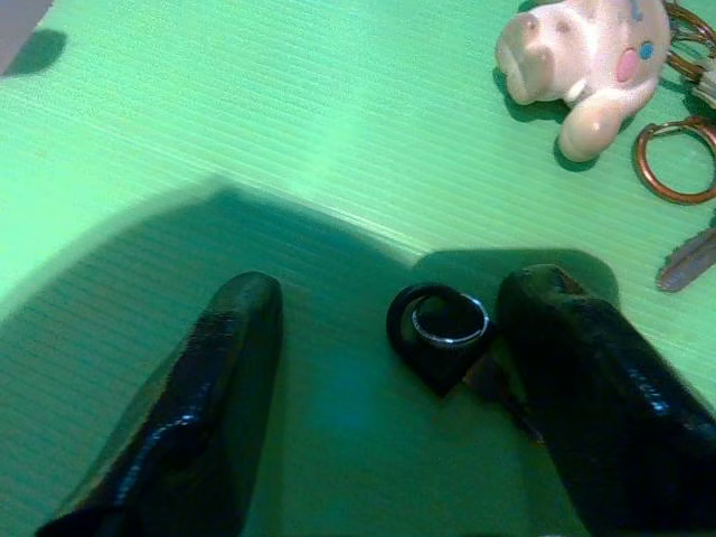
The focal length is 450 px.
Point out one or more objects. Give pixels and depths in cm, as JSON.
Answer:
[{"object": "metal insert", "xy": [440, 322], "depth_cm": 10.1}, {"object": "pale plush charm", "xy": [583, 62], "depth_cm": 10.0}]

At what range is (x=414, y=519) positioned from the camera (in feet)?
0.295

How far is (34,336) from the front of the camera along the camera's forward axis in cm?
10.5

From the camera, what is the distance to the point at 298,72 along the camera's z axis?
126 millimetres

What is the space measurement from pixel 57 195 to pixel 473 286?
0.108m

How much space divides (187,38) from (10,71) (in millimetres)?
50

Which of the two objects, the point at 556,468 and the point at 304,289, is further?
the point at 304,289

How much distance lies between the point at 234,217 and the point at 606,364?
0.087 metres

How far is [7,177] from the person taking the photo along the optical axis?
118 mm

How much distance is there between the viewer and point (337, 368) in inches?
3.95

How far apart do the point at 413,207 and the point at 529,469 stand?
63 mm

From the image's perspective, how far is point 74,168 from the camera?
0.119m

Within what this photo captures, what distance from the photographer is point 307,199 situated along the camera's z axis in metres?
0.114

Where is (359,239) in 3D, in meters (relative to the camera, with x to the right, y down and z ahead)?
(0.000, -0.006, 0.110)

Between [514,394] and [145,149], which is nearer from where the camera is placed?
[514,394]

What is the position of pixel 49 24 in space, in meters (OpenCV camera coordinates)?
(-0.090, -0.070, 0.132)

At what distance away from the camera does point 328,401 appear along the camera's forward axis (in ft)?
0.321
